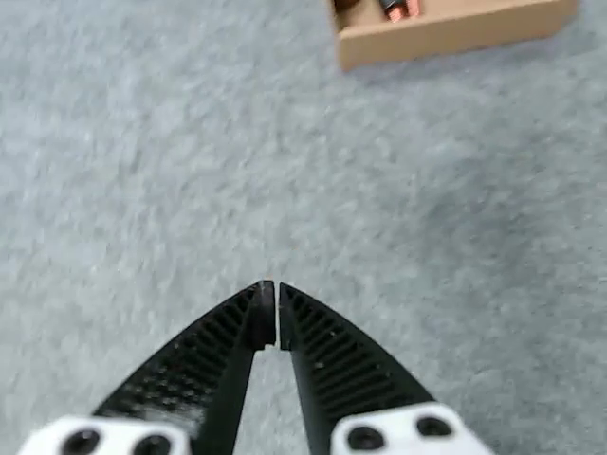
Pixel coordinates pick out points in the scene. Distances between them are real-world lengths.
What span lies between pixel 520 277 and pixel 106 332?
0.26 m

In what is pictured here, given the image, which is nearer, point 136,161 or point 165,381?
point 165,381

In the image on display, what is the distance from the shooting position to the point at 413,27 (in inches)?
10.48

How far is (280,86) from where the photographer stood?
0.999 ft

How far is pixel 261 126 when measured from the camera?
0.30 m

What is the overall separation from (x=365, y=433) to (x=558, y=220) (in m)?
0.24

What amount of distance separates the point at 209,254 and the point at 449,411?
8.64 inches

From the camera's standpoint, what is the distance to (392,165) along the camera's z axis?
282 millimetres

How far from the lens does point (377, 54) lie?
0.936 feet

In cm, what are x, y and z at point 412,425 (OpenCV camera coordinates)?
(2.1, 3.5, 7.5)

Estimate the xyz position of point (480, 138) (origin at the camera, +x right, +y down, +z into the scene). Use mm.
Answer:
(122, -54, 279)

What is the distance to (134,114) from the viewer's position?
0.31 m

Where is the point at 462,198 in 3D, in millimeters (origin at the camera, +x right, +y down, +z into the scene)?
(107, -15, 272)

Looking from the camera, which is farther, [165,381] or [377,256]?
[377,256]

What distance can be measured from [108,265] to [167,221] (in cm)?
4.8

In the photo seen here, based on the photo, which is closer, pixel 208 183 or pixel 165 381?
pixel 165 381

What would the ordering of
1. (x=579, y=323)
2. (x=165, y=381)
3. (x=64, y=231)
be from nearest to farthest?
(x=165, y=381)
(x=579, y=323)
(x=64, y=231)

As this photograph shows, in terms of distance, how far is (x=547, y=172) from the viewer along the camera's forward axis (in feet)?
0.88

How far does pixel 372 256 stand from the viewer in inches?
10.64

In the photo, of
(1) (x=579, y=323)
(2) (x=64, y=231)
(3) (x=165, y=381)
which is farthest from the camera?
(2) (x=64, y=231)

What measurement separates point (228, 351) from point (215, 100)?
0.794ft

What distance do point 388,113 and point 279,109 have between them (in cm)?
7.5

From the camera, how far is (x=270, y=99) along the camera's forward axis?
0.996 ft
